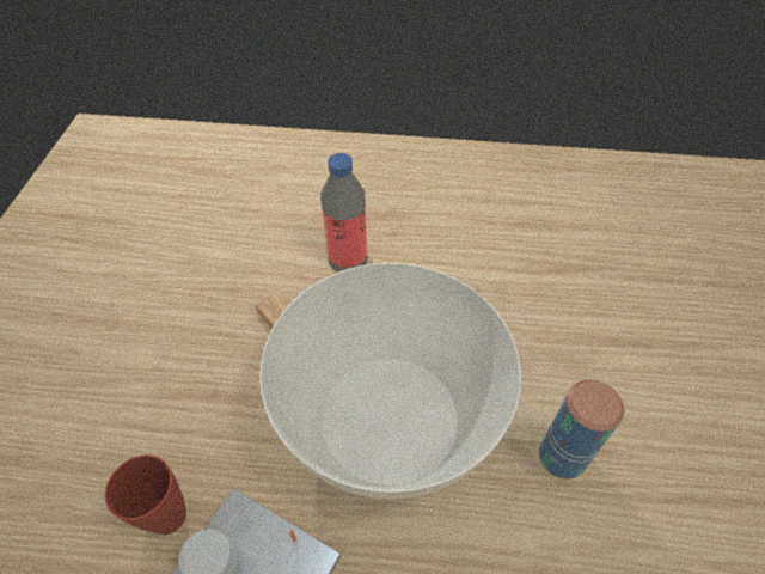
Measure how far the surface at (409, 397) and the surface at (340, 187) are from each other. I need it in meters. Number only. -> 0.27
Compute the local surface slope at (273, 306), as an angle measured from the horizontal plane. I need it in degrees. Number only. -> 0
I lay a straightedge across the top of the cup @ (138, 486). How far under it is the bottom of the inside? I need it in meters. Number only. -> 0.08
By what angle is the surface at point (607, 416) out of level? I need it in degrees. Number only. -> 1
